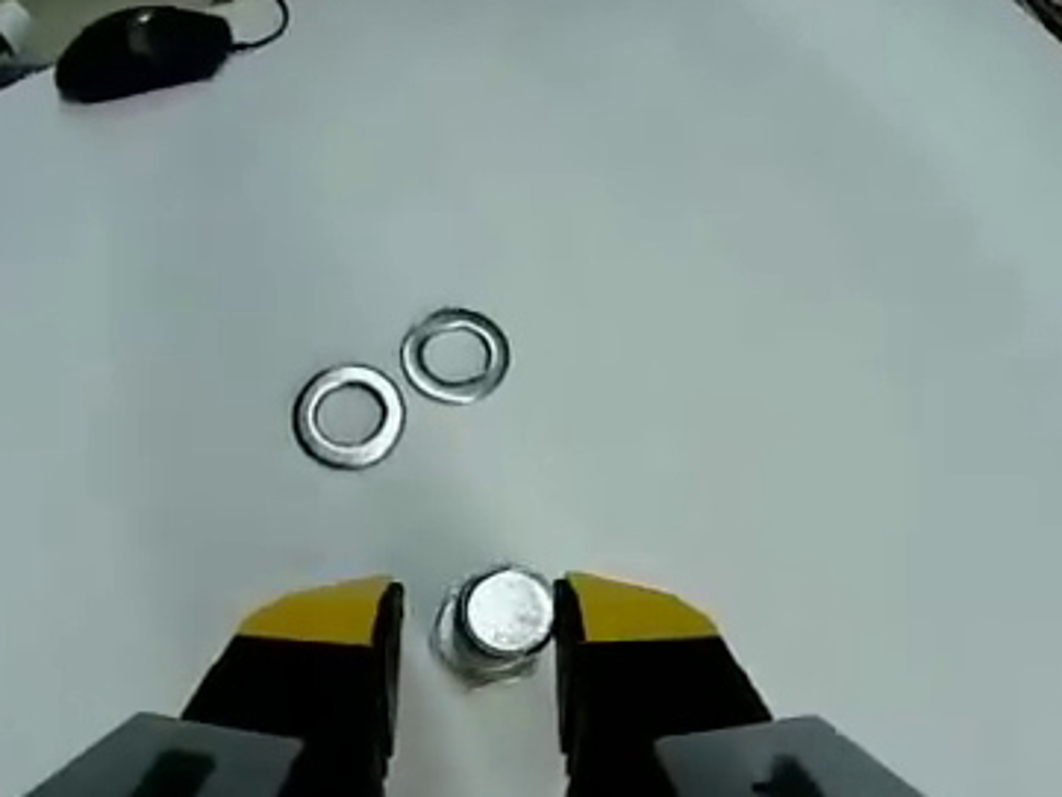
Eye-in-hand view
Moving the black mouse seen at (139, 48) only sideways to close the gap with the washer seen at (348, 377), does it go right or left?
right
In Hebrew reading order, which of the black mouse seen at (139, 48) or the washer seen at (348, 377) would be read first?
the washer
